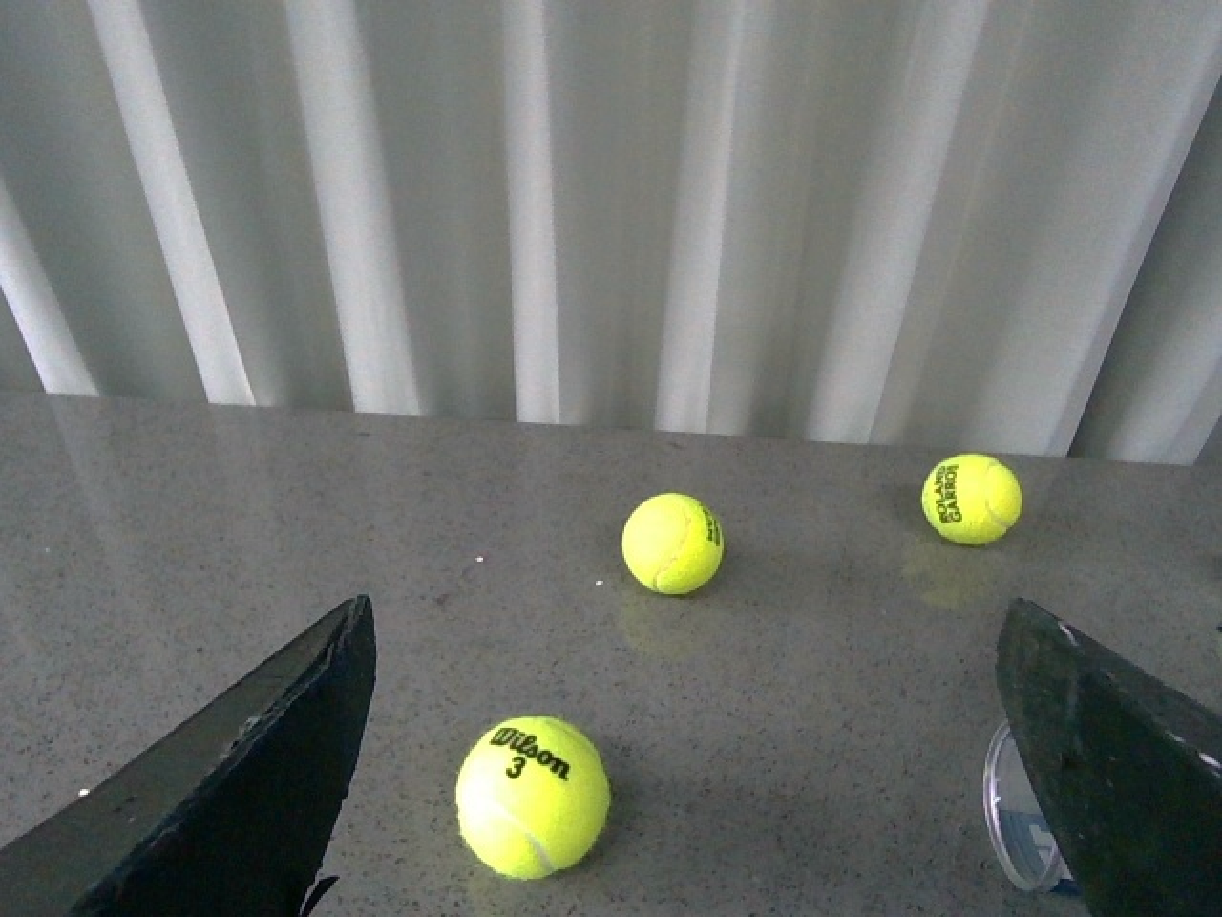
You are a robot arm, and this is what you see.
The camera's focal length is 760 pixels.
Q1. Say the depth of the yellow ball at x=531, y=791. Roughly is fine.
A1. ~32 cm

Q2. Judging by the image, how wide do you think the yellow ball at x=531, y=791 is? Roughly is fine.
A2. ~7 cm

